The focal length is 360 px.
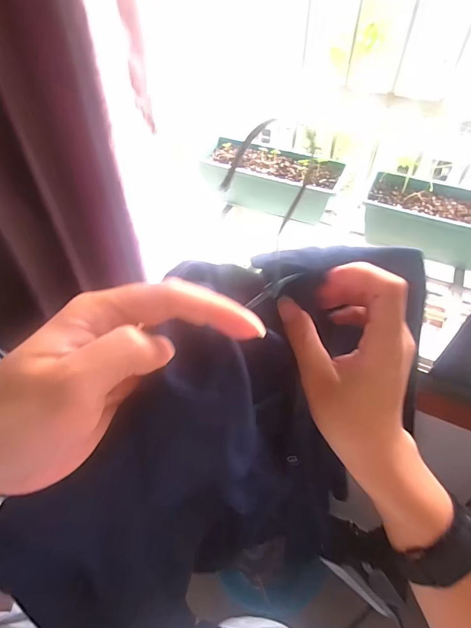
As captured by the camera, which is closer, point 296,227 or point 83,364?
point 83,364

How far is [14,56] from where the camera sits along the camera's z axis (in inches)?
14.46

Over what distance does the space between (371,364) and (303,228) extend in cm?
92.5

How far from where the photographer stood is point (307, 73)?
37.39 inches

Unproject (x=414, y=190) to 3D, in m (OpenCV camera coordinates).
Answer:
(0.489, -0.337, 0.991)

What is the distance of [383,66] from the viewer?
87.9cm

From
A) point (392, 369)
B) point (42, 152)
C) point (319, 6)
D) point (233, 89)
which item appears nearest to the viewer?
point (392, 369)

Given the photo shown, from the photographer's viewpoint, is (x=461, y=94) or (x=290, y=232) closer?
(x=461, y=94)

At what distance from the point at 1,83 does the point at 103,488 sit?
0.411m

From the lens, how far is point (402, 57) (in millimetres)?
849

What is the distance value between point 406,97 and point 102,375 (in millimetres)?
1059

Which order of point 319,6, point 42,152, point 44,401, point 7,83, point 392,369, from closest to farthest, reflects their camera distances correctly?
point 44,401
point 392,369
point 7,83
point 42,152
point 319,6

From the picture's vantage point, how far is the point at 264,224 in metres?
1.127

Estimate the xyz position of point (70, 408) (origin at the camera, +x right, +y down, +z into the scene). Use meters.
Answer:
(-0.063, 0.036, 0.138)

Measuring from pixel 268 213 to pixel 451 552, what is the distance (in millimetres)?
1006

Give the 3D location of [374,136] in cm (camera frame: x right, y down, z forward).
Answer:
(37.8, -48.0, 98.4)

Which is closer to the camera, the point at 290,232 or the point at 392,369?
the point at 392,369

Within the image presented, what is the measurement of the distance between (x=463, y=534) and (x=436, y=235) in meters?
0.979

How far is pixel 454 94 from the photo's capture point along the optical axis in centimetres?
85.3

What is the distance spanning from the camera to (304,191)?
1.035 metres

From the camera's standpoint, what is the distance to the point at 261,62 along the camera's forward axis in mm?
956

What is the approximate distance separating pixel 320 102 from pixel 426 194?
1.247 ft

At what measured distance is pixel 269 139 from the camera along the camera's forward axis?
1.080 m
